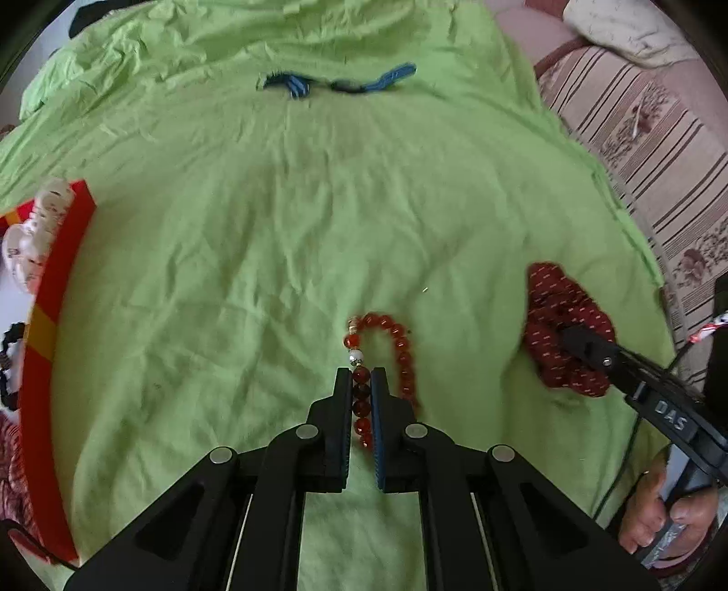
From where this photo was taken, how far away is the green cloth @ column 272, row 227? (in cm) 16.1 centimeters
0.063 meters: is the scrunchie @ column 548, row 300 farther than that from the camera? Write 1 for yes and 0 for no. 1
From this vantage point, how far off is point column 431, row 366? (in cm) 14.0 centimeters
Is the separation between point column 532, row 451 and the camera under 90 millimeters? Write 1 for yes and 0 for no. 0
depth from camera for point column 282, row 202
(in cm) 17.2 centimeters
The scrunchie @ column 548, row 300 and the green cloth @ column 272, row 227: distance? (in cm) 18.4 centimeters
